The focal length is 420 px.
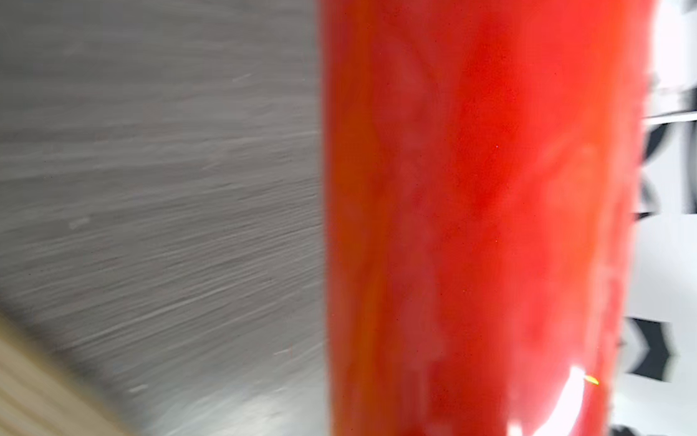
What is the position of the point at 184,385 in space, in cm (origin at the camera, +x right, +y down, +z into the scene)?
(-7.4, 7.4, 21.8)

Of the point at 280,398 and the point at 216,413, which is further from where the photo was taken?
the point at 280,398

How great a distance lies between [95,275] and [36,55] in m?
0.080

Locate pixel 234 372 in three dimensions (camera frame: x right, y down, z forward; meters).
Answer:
(-0.055, 0.075, 0.233)

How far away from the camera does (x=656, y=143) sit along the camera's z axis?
54.0cm

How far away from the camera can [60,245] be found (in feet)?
0.619

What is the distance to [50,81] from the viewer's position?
0.611 ft

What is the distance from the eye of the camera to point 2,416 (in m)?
0.162

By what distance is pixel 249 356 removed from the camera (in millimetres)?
239

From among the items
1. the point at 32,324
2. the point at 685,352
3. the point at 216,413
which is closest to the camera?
the point at 32,324

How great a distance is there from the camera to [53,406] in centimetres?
17.2

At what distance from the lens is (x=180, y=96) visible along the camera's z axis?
0.706 feet

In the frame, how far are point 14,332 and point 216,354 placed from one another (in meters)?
0.078

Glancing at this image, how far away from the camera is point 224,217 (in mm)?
229

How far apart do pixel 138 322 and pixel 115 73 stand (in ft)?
0.325

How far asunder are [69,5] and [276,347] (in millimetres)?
170

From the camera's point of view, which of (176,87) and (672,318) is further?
(672,318)

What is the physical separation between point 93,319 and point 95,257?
23 millimetres

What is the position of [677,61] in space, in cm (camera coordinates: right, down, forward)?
(45.9, -20.7, 50.4)

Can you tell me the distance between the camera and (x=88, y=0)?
193mm

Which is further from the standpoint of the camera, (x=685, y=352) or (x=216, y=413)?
(x=685, y=352)

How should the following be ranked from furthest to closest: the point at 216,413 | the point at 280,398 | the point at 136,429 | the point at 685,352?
1. the point at 685,352
2. the point at 280,398
3. the point at 216,413
4. the point at 136,429

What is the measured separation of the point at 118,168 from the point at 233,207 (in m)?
0.051
